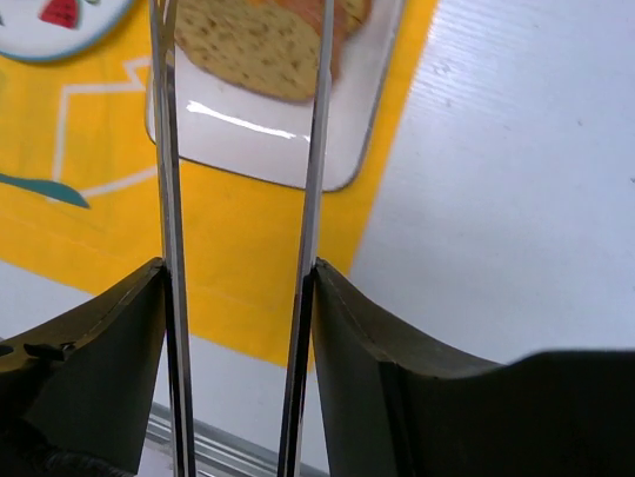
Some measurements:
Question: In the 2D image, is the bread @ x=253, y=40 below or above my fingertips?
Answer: above

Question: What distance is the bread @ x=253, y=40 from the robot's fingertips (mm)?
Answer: 181

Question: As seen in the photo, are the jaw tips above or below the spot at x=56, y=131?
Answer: below

